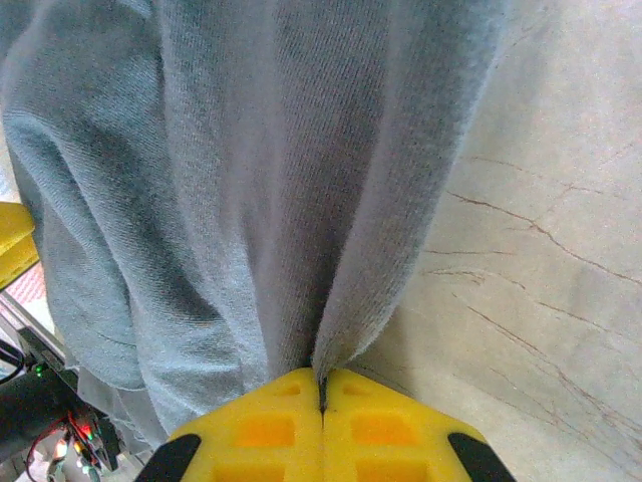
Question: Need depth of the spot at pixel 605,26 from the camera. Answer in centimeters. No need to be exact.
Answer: 6 cm.

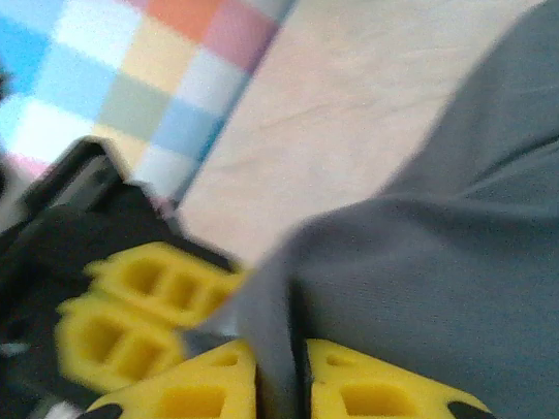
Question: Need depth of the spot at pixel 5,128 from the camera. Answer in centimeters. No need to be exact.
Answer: 55 cm.

